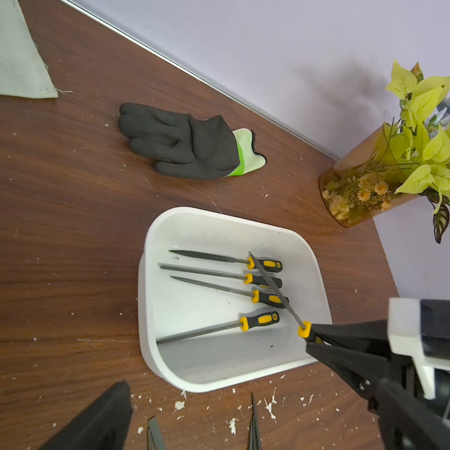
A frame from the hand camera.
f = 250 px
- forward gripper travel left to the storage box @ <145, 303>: 100 millimeters
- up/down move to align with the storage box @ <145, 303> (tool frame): 44 millimeters down
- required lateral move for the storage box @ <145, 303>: left
